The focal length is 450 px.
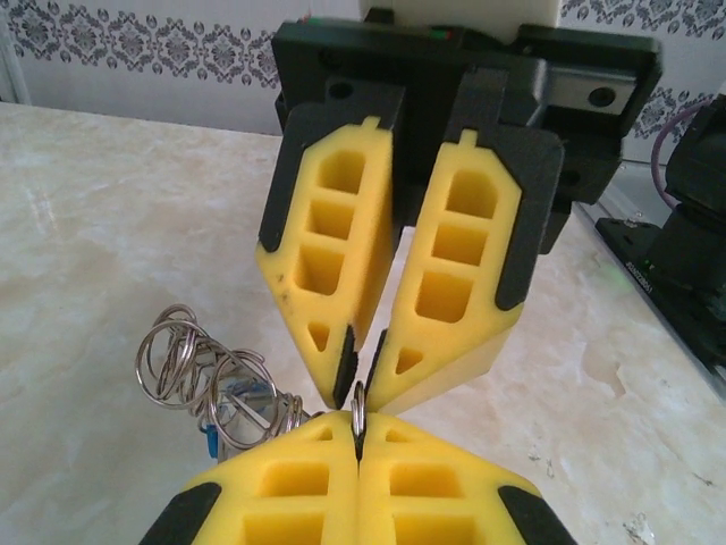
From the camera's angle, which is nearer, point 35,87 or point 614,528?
point 614,528

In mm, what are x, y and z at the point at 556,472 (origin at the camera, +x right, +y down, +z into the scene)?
(107, 105, 236)

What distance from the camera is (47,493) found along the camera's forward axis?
0.647ft

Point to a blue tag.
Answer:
(209, 437)

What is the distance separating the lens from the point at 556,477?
0.769 feet

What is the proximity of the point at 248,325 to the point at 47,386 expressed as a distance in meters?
0.116

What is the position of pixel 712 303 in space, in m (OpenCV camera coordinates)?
(0.290, 0.022, 0.357)

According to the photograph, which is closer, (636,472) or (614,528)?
(614,528)

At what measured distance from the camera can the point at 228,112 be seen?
24.65 inches

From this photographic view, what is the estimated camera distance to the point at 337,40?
11.2 cm

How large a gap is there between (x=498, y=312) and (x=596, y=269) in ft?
1.202

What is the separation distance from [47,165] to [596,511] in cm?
52.6

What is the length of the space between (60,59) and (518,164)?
706 millimetres

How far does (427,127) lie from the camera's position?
0.403ft

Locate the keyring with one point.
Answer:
[199, 369]

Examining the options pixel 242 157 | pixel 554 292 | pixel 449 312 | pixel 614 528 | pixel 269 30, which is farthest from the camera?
pixel 269 30

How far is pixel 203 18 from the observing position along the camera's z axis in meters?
0.558

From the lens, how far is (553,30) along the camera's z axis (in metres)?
0.109

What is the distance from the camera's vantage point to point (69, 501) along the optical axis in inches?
7.70
